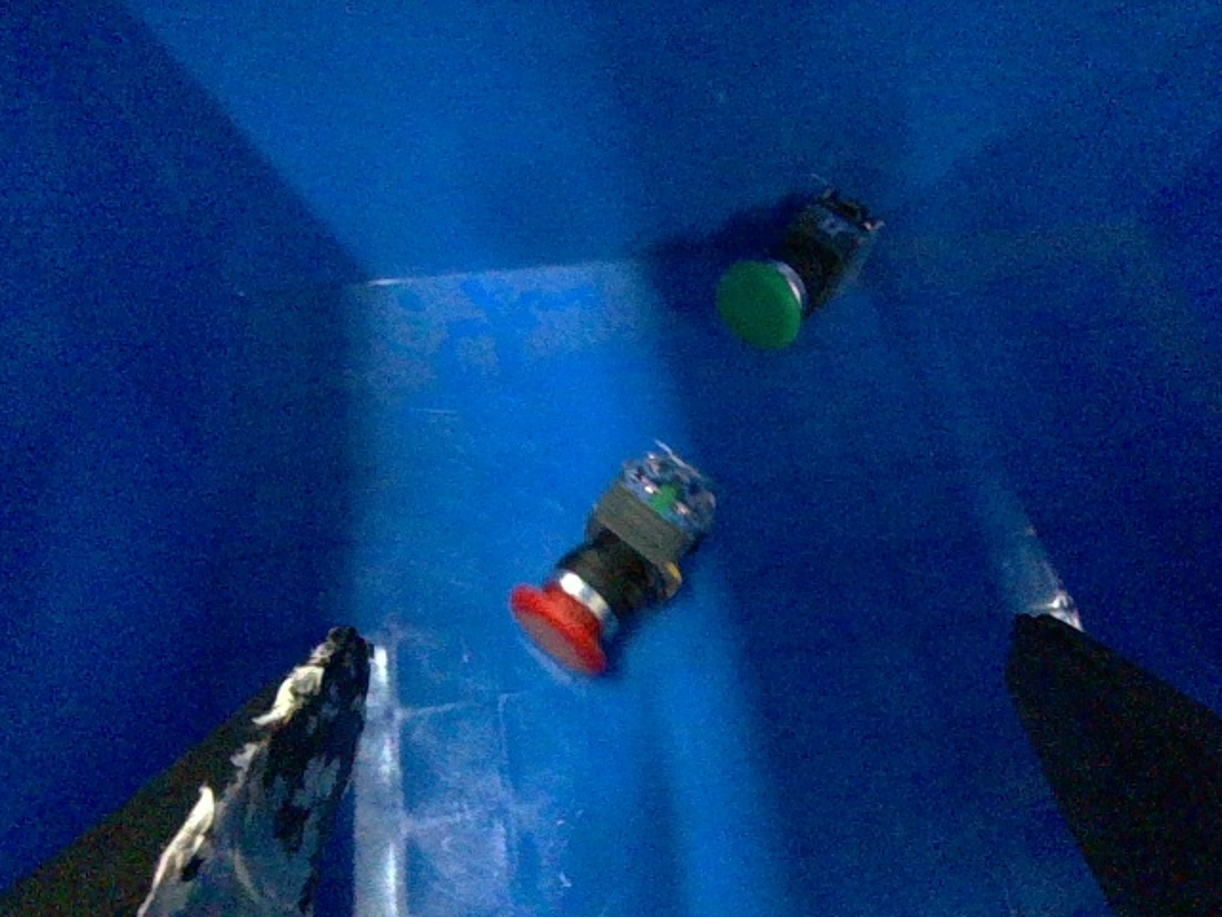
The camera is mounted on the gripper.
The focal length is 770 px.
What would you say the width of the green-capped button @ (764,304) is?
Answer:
The breadth of the green-capped button @ (764,304) is about 1.3 in.
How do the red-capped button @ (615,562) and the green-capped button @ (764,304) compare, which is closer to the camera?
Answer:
For the red-capped button @ (615,562) versus the green-capped button @ (764,304), closer to the camera is the red-capped button.
